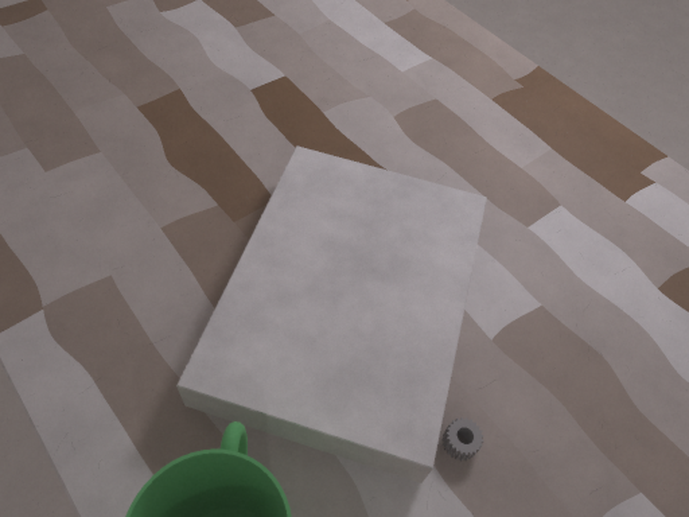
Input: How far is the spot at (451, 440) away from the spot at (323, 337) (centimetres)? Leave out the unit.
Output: 11.6
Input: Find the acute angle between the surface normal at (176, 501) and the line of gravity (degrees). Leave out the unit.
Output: 86
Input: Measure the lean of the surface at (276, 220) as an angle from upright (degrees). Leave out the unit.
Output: 90
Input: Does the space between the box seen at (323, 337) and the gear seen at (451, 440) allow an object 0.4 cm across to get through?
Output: yep
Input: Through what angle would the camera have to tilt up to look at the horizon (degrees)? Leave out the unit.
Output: 55
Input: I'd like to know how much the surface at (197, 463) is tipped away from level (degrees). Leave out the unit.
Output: 87
